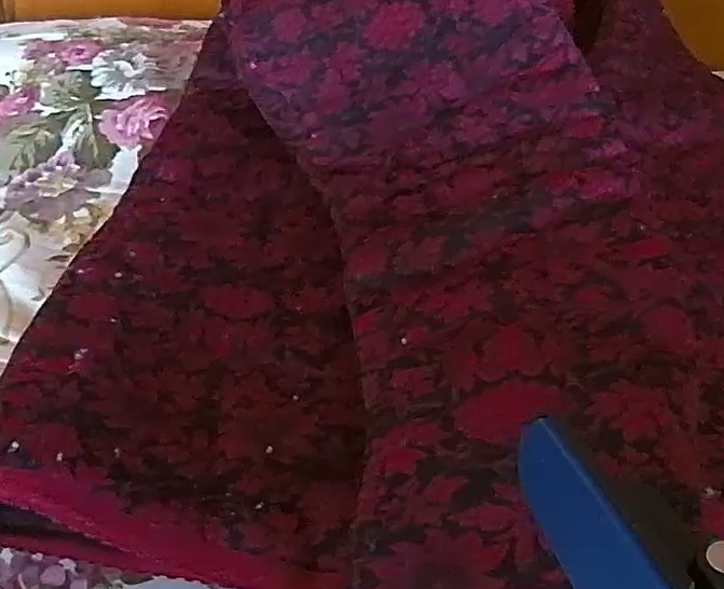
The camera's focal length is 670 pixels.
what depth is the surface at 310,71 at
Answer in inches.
12.2 in

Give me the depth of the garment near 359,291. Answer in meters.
0.253 m

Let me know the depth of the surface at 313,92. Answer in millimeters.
312 mm

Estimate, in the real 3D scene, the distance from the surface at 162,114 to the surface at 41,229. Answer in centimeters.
11.7 cm

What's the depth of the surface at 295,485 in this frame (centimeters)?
19.9 cm

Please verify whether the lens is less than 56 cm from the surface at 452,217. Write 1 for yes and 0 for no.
1

